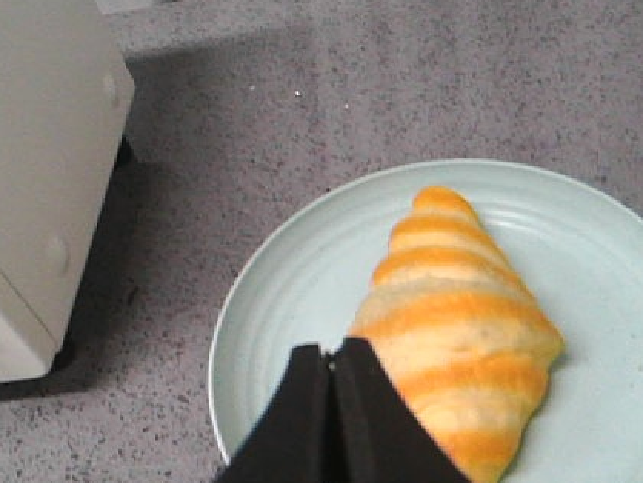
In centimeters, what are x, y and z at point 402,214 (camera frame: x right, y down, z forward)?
(4.0, -1.3, 37.5)

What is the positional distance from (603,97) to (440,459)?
377 millimetres

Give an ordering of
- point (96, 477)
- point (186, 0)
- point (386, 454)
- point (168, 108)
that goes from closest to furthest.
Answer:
point (386, 454) < point (96, 477) < point (168, 108) < point (186, 0)

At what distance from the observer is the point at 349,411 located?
0.301 feet

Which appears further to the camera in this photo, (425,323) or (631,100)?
(631,100)

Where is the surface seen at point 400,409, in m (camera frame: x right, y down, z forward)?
(0.010, 0.020, 0.092)

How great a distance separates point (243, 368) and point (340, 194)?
0.097m

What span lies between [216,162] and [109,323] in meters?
0.119

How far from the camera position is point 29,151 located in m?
0.327

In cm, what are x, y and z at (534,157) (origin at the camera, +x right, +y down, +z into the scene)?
(11.3, -4.4, 39.5)

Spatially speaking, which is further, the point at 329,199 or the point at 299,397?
the point at 329,199

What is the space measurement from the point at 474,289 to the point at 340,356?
185 mm

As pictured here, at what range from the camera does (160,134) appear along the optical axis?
1.578 ft

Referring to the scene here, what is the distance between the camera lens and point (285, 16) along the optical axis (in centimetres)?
54.3

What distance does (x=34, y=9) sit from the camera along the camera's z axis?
1.130 ft

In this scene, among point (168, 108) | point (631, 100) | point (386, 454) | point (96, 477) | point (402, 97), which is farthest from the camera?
point (168, 108)

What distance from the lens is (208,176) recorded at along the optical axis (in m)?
0.443

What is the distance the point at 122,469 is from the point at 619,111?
30.6 centimetres

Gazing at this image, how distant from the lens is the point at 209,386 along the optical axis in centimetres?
31.1

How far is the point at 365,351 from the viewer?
109 millimetres

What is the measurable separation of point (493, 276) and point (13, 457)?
22.3 centimetres

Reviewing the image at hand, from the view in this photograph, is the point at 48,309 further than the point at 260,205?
No

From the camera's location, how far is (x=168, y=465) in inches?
12.79
